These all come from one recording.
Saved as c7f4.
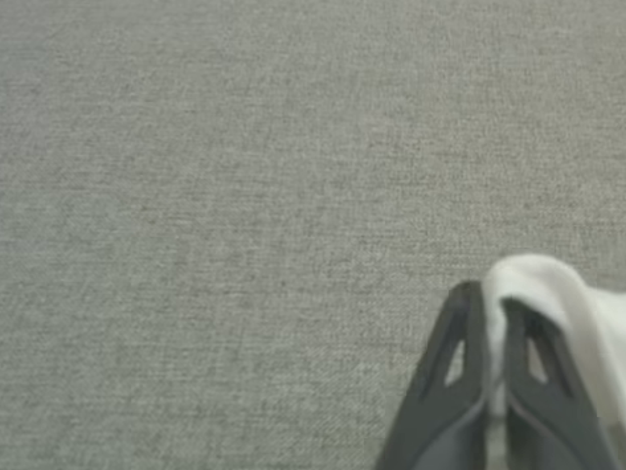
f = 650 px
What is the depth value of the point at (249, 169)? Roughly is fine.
Depth: 20 cm.
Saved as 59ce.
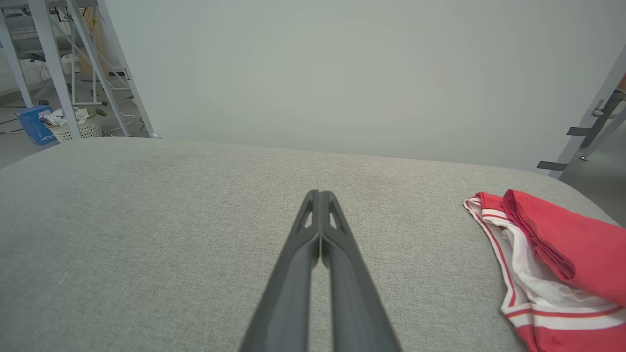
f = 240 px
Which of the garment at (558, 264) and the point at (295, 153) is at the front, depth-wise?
It's the garment at (558, 264).
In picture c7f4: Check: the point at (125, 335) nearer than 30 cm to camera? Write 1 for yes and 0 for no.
1
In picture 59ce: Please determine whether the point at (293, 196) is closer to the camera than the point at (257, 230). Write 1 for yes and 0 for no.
0
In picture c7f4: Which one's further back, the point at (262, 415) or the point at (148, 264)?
The point at (148, 264) is more distant.
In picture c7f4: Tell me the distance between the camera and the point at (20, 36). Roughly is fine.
27 cm or so.
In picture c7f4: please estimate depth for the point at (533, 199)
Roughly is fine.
Depth: 18 cm.
